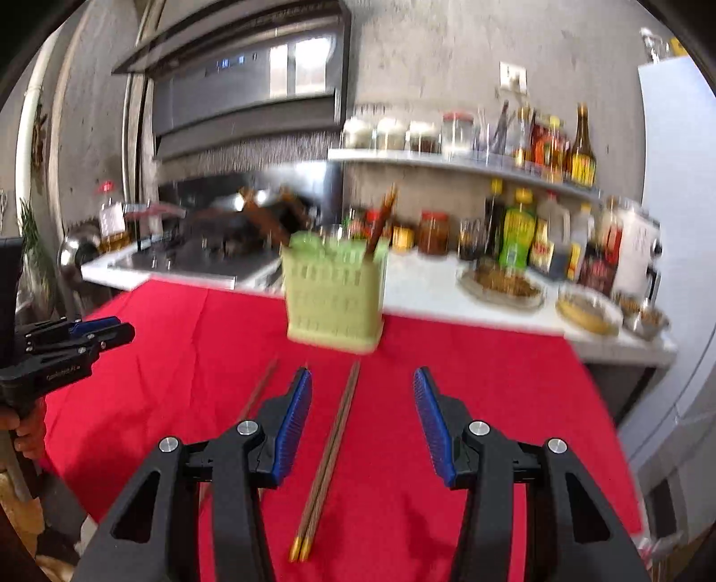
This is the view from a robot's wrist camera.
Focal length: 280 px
For this photo, is the range hood at (267, 89) or the matching gold-capped brown chopstick at (312, 508) closer to the camera? The matching gold-capped brown chopstick.
Measured side to side, is the green basket at (334, 292) larger than 22 cm? Nope.
I want to know how far the green basket at (334, 292) is from the camera. Roughly is fine. Approximately 36 cm.
